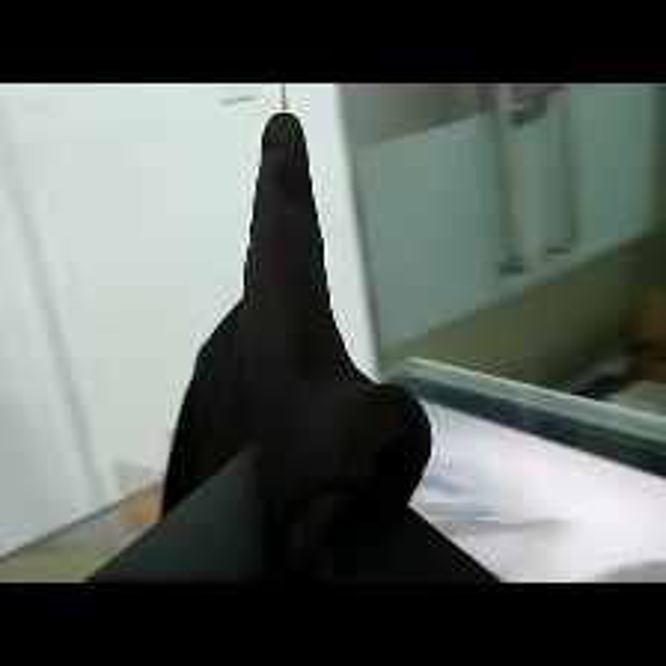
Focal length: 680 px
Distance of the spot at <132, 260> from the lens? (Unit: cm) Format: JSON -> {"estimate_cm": 89.4}
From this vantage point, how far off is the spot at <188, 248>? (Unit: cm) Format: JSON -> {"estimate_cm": 93.4}
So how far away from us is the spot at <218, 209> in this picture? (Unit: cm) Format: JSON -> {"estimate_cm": 94.4}
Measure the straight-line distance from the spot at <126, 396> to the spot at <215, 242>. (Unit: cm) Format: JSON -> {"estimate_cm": 24.8}
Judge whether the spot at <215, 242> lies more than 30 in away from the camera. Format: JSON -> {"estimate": true}
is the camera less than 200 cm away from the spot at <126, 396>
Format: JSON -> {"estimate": true}
